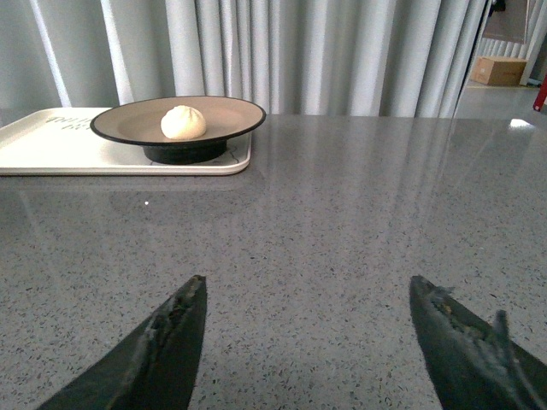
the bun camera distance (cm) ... 43.3
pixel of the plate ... (232, 114)
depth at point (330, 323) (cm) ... 22.3
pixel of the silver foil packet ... not found
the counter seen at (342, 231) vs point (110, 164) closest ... counter seen at (342, 231)
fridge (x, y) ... not in frame
